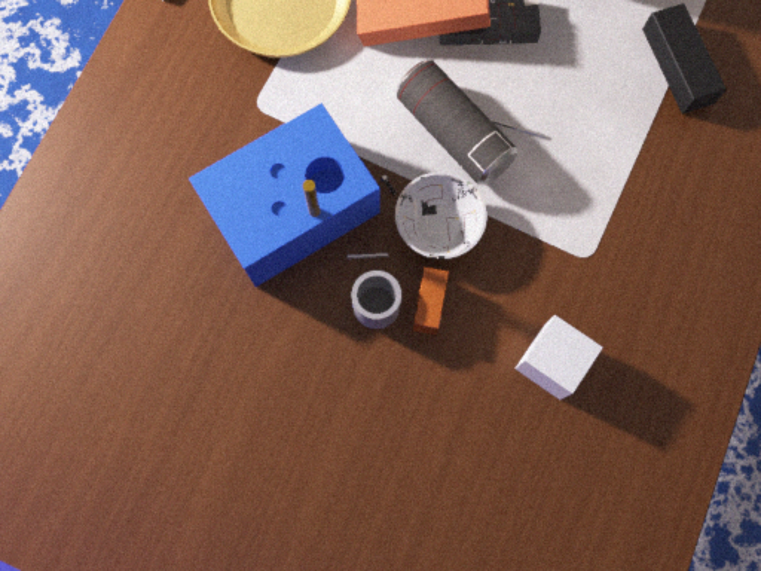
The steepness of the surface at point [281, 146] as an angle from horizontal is 0°.
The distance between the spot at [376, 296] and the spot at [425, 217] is 10 cm.
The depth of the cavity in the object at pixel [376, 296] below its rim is 4 cm.
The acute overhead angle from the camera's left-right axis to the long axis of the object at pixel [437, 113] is 50°.
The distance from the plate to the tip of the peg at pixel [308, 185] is 7 cm.
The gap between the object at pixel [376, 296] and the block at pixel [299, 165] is 6 cm.
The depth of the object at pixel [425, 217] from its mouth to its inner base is 3 cm.
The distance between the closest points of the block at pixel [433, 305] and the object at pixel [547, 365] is 8 cm.
